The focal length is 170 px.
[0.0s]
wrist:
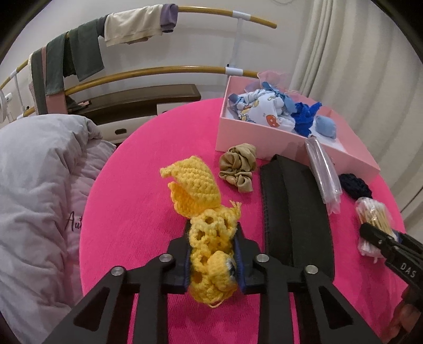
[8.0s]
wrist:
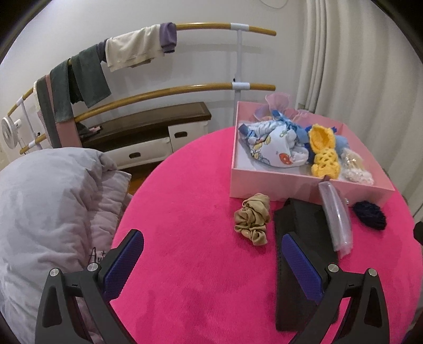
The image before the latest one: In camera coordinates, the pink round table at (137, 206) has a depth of 14.6 cm.
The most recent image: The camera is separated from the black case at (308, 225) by 14.9 cm.
